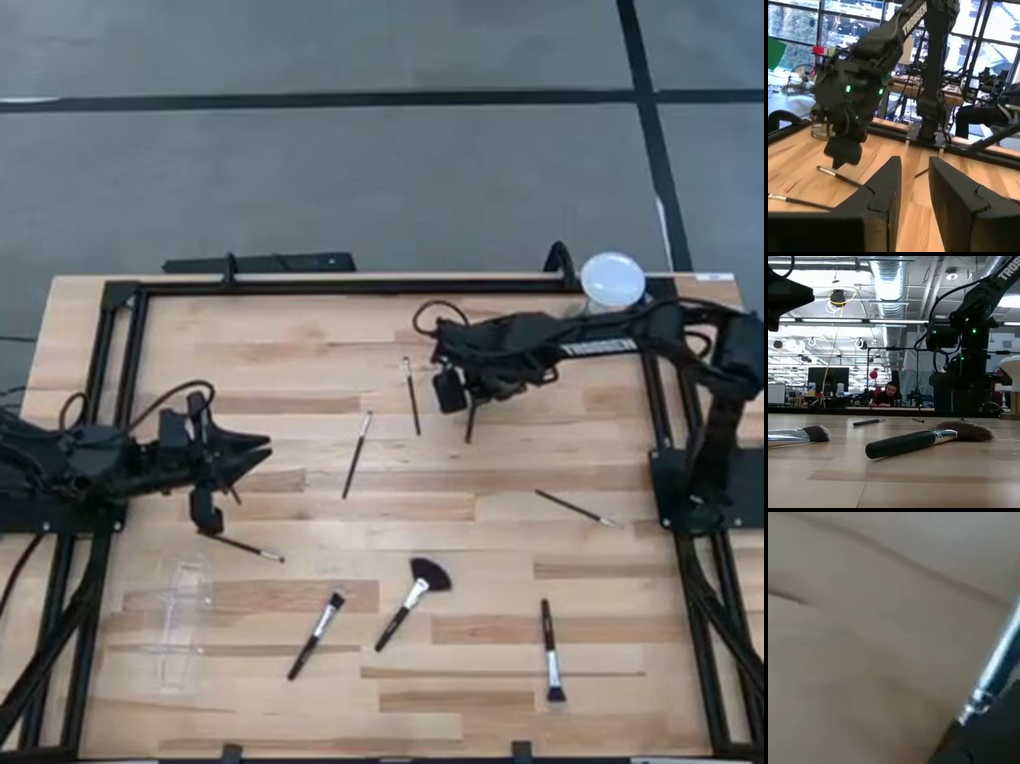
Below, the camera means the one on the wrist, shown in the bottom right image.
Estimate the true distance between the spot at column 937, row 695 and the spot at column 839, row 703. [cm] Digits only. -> 2.2
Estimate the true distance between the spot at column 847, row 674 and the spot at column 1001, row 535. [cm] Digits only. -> 4.8
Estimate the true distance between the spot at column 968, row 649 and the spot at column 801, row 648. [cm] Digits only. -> 3.8
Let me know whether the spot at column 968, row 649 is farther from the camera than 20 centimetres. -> No
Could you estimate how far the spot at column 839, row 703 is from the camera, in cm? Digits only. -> 12.5
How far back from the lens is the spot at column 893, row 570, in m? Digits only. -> 0.119
